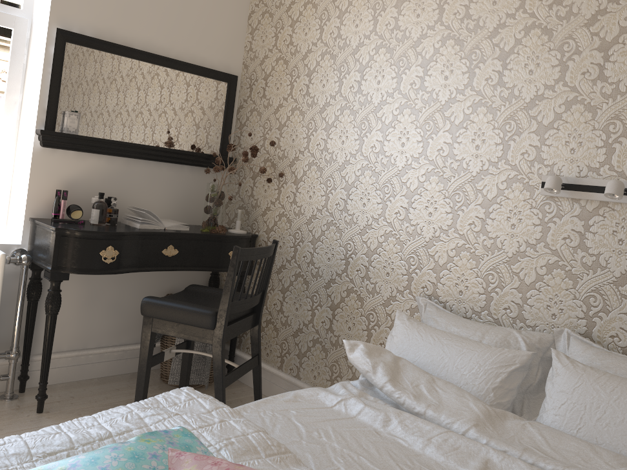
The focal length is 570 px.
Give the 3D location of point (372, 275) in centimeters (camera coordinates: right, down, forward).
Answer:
(27, 18, 260)

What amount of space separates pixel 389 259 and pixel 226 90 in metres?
1.52

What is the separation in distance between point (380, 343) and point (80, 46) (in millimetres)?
2013

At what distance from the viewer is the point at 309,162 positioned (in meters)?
2.93

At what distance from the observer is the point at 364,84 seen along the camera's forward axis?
266 cm

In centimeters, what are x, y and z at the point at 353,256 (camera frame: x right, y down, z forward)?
(19, 10, 269)

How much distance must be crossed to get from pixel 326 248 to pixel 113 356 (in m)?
1.30

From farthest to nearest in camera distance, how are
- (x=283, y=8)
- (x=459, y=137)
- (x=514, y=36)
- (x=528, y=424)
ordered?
(x=283, y=8), (x=459, y=137), (x=514, y=36), (x=528, y=424)

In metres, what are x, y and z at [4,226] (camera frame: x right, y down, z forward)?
(-1.56, -0.04, 2.89)

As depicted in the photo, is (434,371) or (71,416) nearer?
(434,371)

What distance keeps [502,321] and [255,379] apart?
3.86 ft

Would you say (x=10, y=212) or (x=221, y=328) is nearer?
(x=221, y=328)

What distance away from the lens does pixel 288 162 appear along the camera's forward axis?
305 cm

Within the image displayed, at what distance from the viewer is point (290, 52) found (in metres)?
3.06

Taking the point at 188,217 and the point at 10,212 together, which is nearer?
the point at 10,212

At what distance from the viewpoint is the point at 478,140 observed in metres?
2.22

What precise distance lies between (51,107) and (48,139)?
16 centimetres

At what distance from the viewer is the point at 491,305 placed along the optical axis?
2177 millimetres

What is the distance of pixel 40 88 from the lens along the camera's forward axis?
104 inches

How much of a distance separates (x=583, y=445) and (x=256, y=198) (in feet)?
7.03

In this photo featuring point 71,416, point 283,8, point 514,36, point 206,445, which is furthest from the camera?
point 283,8

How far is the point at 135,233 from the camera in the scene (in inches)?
105

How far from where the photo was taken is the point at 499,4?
2159mm
